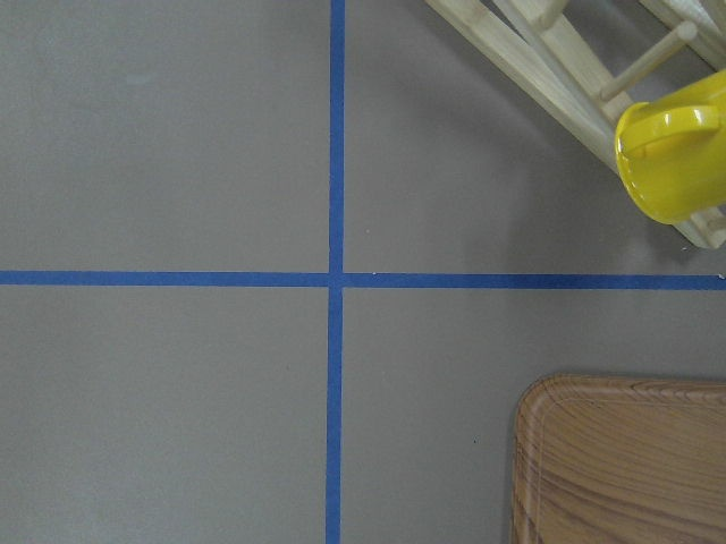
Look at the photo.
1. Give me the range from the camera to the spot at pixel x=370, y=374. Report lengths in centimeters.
36.5 centimeters
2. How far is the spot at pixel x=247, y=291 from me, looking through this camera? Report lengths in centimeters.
36.9 centimeters
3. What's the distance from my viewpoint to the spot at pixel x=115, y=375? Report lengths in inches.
14.6 inches
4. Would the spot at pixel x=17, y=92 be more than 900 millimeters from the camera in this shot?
No
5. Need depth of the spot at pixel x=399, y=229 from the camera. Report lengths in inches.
14.4 inches
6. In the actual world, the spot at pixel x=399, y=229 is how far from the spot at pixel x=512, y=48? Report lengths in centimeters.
14.3 centimeters
